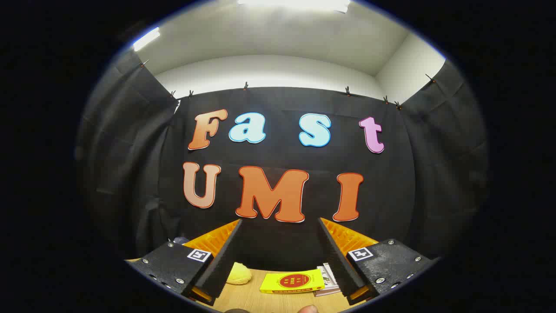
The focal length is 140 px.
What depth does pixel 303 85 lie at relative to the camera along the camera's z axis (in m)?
1.182

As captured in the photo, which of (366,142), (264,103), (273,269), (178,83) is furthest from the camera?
(178,83)

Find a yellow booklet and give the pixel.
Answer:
(292, 282)

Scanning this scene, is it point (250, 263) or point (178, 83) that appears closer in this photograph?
point (250, 263)

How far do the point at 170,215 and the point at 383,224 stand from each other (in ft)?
4.761

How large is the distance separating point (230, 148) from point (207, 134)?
24.4 cm

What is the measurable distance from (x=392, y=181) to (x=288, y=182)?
65.3 centimetres

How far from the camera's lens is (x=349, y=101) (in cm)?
86.1

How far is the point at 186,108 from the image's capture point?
1.011 m

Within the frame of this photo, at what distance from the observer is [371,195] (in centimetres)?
68.0

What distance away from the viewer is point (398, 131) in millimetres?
756

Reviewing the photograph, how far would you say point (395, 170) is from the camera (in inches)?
27.38

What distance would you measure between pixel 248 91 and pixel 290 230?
1148 mm

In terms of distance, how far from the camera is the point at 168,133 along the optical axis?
919 mm

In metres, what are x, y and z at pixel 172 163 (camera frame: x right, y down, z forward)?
(-0.831, 0.009, 0.855)

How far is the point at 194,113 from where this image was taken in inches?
38.39

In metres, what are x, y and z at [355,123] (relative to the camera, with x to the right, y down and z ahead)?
(0.471, -0.284, 0.804)
